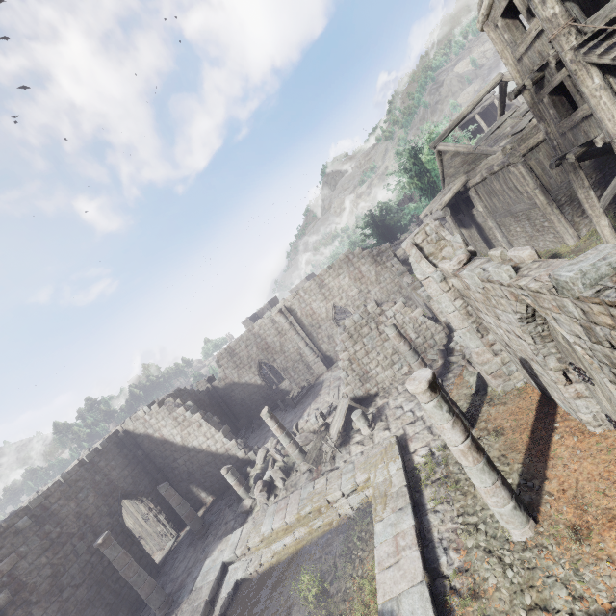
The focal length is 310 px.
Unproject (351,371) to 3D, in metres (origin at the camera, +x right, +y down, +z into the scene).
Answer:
(2.31, 3.32, 16.23)

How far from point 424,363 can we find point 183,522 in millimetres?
17005

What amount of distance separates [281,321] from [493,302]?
19895 millimetres

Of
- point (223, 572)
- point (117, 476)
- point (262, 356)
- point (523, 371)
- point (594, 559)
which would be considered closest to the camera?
point (594, 559)

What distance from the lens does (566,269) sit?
167 inches

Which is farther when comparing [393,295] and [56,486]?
[393,295]

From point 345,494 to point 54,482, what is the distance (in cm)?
1382

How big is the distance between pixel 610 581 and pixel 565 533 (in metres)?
0.92

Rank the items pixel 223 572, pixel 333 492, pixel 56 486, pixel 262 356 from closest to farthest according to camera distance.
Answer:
pixel 333 492, pixel 223 572, pixel 56 486, pixel 262 356

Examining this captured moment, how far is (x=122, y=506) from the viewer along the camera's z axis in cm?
1741

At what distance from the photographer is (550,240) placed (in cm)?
1554

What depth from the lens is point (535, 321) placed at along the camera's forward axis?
623cm

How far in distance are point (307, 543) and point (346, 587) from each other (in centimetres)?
277

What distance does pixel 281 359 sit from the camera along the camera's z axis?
2688 cm

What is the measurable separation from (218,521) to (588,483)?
15917 millimetres

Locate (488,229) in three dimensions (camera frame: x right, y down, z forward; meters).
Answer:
(11.98, -5.21, 20.44)

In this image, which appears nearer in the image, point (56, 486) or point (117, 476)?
point (56, 486)

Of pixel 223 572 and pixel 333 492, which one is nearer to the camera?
pixel 333 492

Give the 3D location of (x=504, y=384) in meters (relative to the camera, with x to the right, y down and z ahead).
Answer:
(6.24, 2.43, 9.77)

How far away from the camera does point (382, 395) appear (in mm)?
15609

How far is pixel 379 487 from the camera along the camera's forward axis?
970 cm

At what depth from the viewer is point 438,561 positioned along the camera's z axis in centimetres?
688

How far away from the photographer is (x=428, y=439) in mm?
10609
